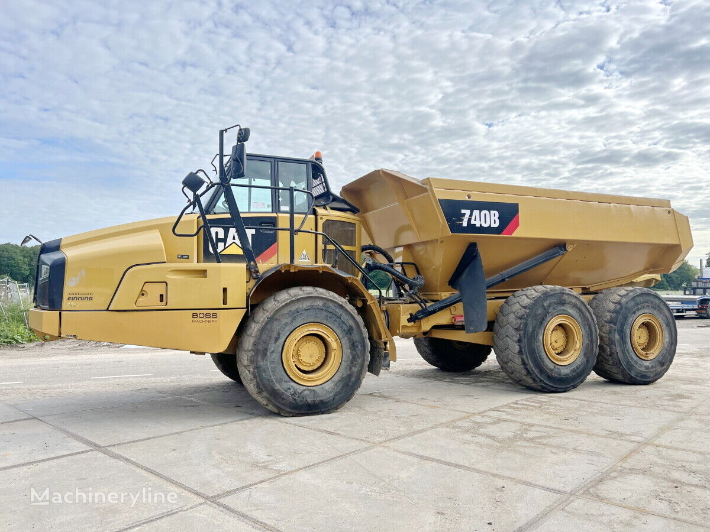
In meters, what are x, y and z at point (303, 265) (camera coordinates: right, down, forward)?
(-0.49, -0.01, 5.46)

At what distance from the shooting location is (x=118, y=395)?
262 inches

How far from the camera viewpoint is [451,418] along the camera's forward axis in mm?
5316

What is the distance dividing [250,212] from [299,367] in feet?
5.74

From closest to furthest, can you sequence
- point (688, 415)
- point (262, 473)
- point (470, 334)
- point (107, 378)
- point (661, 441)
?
point (262, 473)
point (661, 441)
point (688, 415)
point (470, 334)
point (107, 378)

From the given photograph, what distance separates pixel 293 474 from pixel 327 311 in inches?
78.1

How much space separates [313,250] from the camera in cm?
622

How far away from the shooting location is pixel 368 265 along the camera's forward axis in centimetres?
692

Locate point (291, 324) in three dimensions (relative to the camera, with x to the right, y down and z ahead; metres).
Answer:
(-0.59, 0.54, 5.25)

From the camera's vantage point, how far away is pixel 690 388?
23.5ft

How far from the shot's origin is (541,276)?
7797mm

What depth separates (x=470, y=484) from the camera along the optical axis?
3521mm

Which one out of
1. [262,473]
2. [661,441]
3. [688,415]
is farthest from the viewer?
[688,415]

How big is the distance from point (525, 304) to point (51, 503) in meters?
5.15

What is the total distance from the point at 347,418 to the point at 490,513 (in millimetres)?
2385

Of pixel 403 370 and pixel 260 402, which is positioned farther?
pixel 403 370

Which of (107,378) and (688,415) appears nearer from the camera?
(688,415)

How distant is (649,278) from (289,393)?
20.7 feet

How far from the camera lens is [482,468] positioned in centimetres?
383

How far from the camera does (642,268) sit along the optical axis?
8.52 metres

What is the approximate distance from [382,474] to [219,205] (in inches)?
135

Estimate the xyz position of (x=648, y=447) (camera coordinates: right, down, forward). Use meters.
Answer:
(2.26, 1.40, 4.37)

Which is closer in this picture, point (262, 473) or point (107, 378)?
point (262, 473)
